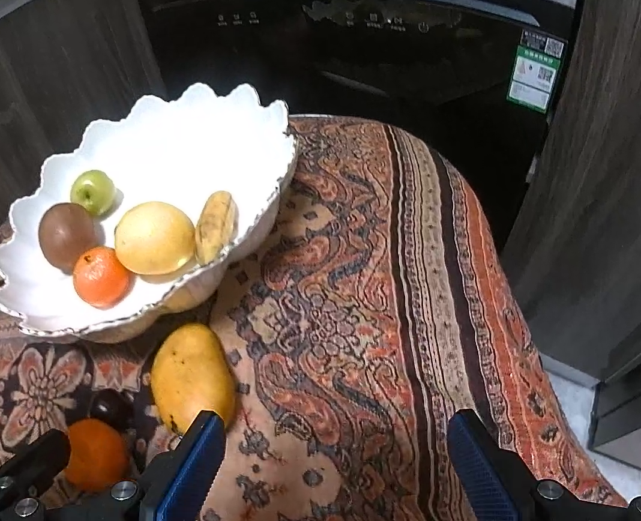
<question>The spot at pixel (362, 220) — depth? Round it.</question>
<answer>0.29 m</answer>
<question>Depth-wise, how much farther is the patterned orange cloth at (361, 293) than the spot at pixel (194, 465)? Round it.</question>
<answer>0.16 m</answer>
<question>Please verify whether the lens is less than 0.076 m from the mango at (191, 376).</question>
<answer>No</answer>
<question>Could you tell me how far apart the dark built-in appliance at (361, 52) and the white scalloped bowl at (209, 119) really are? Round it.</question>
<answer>0.19 m</answer>
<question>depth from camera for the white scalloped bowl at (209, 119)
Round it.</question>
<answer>0.34 m</answer>
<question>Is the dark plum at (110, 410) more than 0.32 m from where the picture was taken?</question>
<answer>No</answer>
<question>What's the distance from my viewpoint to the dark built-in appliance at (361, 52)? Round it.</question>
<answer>0.38 m</answer>
